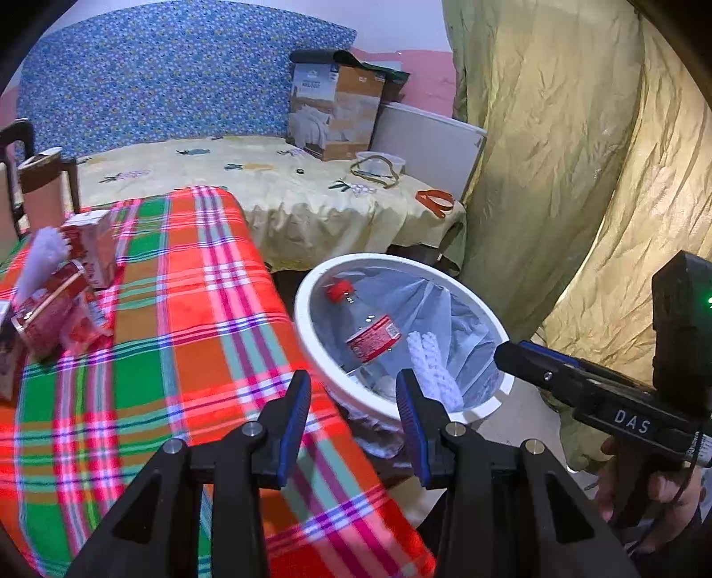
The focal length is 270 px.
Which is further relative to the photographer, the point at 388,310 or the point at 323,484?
the point at 388,310

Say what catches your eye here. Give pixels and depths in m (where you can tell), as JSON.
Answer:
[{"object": "cardboard box", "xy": [334, 115], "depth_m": 1.029}, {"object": "pale liner bag", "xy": [463, 320], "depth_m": 0.351}, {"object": "clear plastic bottle", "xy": [372, 340]}, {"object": "orange band", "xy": [436, 200]}, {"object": "bed", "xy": [285, 195], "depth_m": 0.646}, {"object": "white trash bin", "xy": [307, 329], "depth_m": 0.226}]

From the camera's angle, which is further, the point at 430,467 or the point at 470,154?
the point at 470,154

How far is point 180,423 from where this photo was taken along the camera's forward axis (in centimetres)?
13.7

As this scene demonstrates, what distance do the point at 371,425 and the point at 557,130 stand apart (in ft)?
3.485

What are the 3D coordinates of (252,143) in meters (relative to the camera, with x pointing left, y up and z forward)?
(0.502, 0.826, 1.147)

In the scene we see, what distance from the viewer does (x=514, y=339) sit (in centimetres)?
98.4

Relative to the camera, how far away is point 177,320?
19.6 cm

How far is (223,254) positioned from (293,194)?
0.450m

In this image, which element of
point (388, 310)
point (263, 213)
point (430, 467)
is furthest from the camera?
point (263, 213)

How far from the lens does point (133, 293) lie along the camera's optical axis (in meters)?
0.200

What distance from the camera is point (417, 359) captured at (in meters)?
0.274

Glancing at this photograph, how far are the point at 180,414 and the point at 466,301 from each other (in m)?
0.340

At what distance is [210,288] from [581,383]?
0.287m

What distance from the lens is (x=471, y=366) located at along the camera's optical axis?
321 millimetres

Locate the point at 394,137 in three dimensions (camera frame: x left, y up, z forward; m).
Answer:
(-0.219, 0.869, 1.204)

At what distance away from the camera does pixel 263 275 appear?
0.275m

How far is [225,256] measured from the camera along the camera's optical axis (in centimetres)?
27.9
